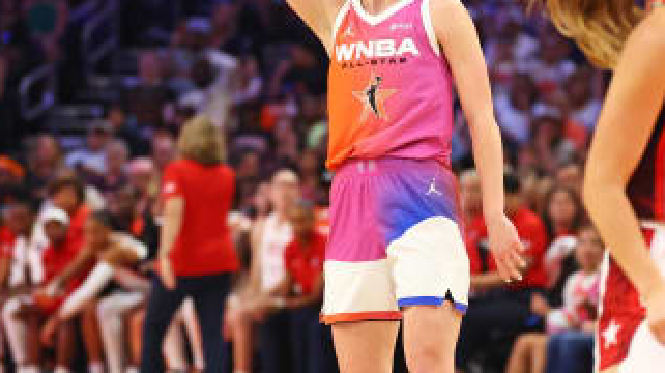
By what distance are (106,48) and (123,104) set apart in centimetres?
278

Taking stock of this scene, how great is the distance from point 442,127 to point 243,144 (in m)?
16.7

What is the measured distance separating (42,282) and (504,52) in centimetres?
470

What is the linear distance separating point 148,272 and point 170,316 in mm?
3296

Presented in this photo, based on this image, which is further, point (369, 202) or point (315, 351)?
point (315, 351)

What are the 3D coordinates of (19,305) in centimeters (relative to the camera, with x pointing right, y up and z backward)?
(-252, -96, -2633)

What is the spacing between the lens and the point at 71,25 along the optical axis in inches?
1348

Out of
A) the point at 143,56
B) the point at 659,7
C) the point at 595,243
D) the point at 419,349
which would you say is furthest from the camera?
the point at 143,56

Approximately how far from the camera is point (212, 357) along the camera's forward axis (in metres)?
22.5

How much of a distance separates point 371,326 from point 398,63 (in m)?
0.89

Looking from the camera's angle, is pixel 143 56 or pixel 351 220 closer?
pixel 351 220

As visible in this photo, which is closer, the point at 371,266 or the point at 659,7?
the point at 659,7

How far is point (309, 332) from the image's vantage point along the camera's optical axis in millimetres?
23335

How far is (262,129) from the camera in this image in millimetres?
29010

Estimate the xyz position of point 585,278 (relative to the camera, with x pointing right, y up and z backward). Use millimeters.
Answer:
(1631, -595, -21006)

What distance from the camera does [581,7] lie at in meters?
8.37

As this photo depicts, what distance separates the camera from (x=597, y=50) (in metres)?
8.36

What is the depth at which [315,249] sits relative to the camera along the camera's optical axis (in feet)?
76.8

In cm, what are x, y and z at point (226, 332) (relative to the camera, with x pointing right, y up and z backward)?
(-81, -111, -2487)

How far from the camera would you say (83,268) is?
1014 inches

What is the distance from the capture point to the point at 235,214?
82.7 ft

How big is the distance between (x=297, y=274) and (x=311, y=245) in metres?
0.25

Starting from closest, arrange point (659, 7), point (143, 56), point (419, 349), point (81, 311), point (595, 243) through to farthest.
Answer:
point (659, 7) → point (419, 349) → point (595, 243) → point (81, 311) → point (143, 56)
